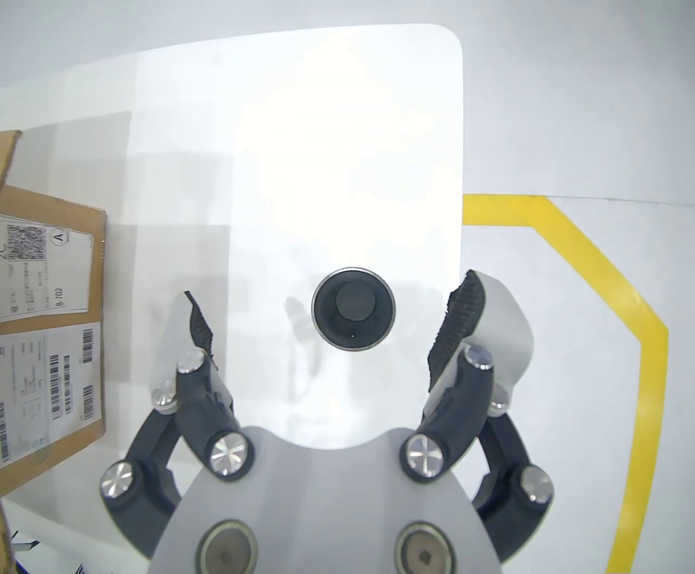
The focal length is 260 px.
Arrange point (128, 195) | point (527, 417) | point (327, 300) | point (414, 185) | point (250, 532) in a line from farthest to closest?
1. point (527, 417)
2. point (128, 195)
3. point (414, 185)
4. point (327, 300)
5. point (250, 532)

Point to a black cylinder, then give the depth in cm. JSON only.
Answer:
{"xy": [353, 310], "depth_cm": 16.0}

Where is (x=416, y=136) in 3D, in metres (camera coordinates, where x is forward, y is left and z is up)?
(0.217, -0.070, 0.122)

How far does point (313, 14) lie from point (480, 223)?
973 millimetres

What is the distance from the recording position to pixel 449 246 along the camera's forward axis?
214mm

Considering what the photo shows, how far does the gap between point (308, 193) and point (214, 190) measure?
92mm

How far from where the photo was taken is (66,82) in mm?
268

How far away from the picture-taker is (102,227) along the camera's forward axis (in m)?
0.253

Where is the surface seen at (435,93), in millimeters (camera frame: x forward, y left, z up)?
(214, -88, 159)

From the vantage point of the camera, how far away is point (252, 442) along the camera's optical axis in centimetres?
6.1

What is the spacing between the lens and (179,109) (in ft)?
0.816

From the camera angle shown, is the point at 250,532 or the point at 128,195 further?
the point at 128,195

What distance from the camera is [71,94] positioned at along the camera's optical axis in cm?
26.7

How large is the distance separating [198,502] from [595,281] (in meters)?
1.062

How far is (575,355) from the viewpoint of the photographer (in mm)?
722

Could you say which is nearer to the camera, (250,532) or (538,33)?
(250,532)

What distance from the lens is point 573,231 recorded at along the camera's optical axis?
735 millimetres

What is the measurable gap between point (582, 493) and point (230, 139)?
4.210ft
